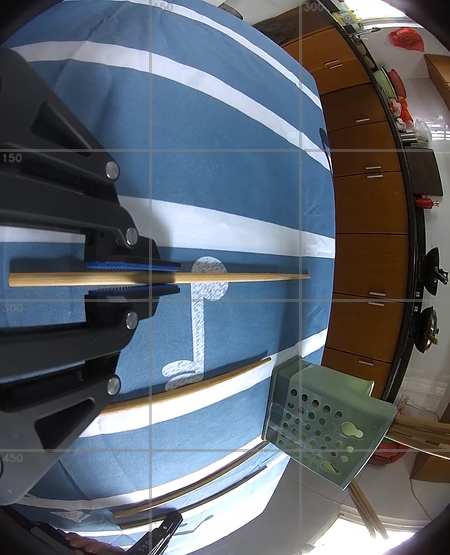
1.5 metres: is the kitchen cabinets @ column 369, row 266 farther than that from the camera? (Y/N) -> N.
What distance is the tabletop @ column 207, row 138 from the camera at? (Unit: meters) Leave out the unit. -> 0.136
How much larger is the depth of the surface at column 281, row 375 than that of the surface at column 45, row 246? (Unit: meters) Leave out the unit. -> 0.129
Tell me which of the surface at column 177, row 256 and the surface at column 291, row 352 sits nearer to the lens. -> surface at column 177, row 256
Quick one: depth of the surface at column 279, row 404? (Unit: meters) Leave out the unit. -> 0.209
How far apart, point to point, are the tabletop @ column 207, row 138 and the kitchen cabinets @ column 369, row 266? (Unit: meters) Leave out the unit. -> 1.256
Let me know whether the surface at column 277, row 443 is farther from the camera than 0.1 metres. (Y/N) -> Y.
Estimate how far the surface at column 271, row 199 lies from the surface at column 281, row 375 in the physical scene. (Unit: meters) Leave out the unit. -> 0.183
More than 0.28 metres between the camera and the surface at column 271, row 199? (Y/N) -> N.
